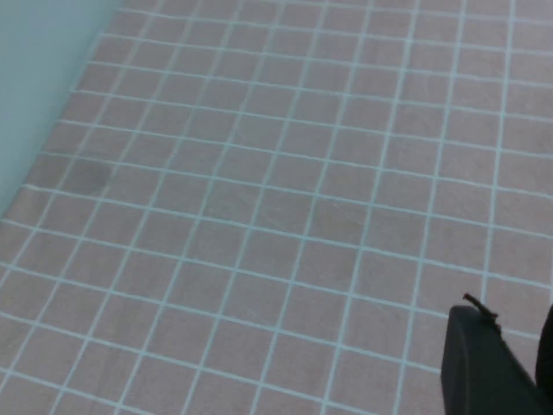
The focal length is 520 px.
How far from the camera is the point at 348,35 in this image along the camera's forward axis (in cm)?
56.1

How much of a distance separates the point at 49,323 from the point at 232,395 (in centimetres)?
16.6

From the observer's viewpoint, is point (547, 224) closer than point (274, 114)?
Yes

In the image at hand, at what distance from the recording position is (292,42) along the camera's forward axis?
1.868 feet

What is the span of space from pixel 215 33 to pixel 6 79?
0.718 ft

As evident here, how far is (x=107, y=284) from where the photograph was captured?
441 mm

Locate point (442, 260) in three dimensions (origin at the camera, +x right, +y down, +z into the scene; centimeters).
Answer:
(13.1, 4.2, 40.4)

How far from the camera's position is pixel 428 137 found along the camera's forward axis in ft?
1.547

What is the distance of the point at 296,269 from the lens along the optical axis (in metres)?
0.421

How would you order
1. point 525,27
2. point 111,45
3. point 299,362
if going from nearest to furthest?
point 299,362 → point 525,27 → point 111,45

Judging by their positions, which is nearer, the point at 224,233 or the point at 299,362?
the point at 299,362

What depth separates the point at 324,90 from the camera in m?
0.524

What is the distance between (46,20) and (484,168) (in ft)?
1.488

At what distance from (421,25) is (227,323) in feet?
1.225

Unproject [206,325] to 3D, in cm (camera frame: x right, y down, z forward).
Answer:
(-5.4, 9.1, 40.7)

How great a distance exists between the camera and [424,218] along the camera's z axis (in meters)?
0.426

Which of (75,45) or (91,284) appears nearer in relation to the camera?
(91,284)

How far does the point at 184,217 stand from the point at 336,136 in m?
0.159

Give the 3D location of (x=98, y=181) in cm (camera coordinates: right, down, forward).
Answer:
(-16.7, -2.4, 50.5)

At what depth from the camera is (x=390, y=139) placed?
0.477m

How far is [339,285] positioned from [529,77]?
0.923 feet

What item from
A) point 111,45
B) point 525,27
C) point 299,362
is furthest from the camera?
point 111,45

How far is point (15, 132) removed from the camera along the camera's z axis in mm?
519
